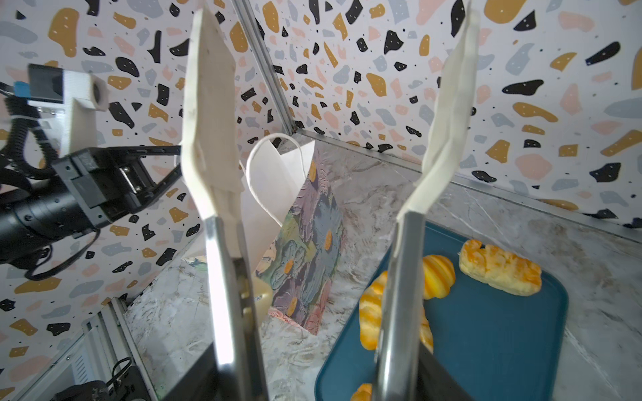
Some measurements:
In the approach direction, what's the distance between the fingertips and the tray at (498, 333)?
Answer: 17.0 centimeters
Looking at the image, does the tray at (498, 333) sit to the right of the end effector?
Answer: yes
